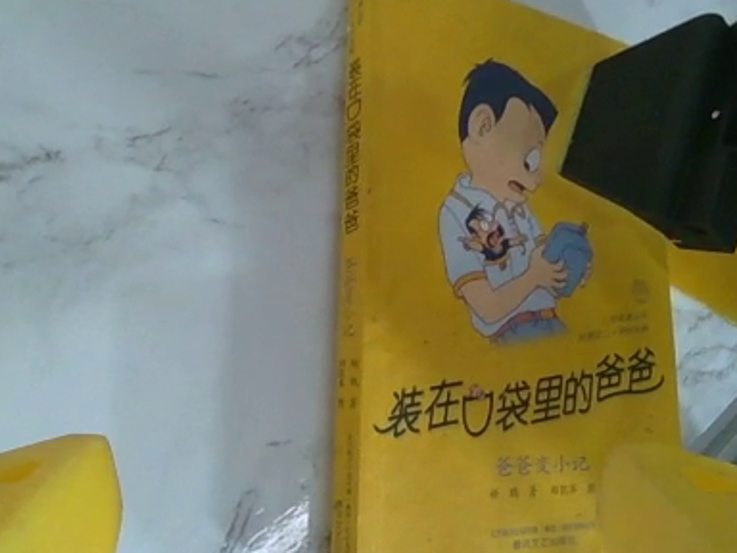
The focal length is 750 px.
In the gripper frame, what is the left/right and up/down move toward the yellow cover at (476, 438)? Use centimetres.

right: 3.8 centimeters and down: 10.3 centimeters

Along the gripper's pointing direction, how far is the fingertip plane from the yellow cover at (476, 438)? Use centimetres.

around 11.5 centimeters

